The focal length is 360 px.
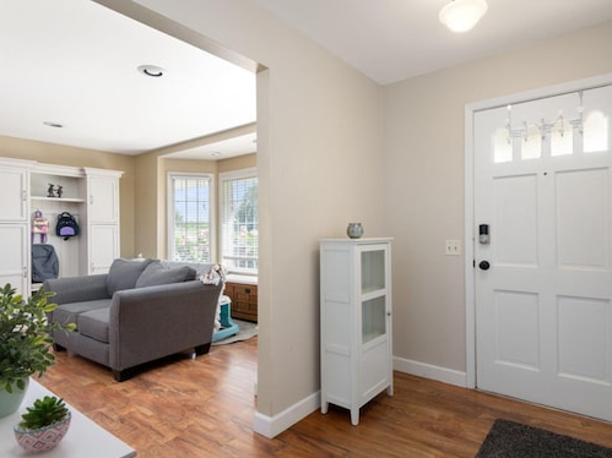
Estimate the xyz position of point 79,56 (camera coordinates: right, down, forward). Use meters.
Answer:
(-1.74, -1.33, 2.98)

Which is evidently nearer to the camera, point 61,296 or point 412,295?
point 412,295

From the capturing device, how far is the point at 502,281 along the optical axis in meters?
2.53

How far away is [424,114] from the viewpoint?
2.95 meters

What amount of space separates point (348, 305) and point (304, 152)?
3.49ft

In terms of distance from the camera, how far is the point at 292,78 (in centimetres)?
238

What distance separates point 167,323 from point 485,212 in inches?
114

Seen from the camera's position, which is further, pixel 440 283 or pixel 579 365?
pixel 440 283

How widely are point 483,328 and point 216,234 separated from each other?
476 cm

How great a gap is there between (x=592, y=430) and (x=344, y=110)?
2.70 meters

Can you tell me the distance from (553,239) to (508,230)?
29 cm

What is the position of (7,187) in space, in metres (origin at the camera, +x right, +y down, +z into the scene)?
(-3.71, -0.51, 4.89)

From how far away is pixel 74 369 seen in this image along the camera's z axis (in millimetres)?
3518

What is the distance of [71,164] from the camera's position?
5910mm

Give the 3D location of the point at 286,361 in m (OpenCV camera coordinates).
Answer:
(-0.12, 0.85, 2.31)

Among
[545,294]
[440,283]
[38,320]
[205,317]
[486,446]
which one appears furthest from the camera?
[205,317]

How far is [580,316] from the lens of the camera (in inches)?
87.2

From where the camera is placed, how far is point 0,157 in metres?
4.92

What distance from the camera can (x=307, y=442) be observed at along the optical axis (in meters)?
2.09

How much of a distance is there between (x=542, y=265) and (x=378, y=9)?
1987 mm

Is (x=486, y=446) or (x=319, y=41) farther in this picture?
(x=319, y=41)

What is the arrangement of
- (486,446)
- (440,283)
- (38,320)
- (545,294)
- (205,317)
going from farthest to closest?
(205,317) → (440,283) → (545,294) → (486,446) → (38,320)

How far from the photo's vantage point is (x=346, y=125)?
283cm
